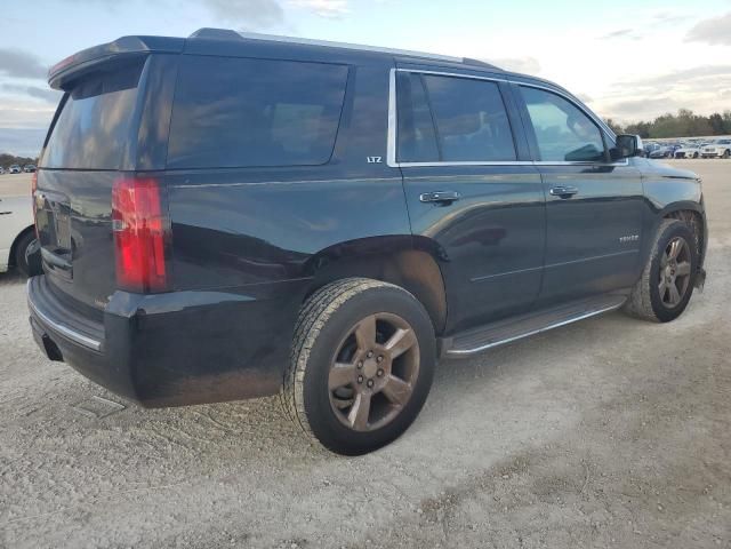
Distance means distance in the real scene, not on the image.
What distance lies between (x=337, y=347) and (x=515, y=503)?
3.35 ft

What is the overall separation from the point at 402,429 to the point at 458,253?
98cm

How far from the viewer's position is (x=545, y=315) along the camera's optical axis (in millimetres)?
4043

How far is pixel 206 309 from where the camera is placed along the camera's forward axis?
251 centimetres

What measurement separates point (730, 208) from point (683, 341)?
995 centimetres

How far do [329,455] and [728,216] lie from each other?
37.0 feet

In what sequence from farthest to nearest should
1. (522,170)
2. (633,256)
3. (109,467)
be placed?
1. (633,256)
2. (522,170)
3. (109,467)

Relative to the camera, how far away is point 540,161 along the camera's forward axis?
393 cm

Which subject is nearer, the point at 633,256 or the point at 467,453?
the point at 467,453

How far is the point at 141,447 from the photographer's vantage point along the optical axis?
3135 millimetres

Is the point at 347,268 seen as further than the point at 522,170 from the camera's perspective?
No

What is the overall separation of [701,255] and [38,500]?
17.2 ft

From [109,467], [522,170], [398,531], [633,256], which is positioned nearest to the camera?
[398,531]

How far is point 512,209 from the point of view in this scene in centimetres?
362

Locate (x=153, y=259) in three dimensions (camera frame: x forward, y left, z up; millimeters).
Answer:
(2408, 831, 60)

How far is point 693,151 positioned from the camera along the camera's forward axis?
165 ft

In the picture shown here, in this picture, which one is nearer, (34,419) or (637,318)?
(34,419)

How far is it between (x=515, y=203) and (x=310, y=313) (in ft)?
5.06

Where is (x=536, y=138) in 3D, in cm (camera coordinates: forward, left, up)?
(397, -110, 87)

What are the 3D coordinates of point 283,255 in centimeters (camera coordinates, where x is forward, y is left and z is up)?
(268, 36, 8)

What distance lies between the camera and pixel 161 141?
8.13 feet

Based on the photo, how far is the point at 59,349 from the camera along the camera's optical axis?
2.93 meters

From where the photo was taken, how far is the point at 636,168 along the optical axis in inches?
182
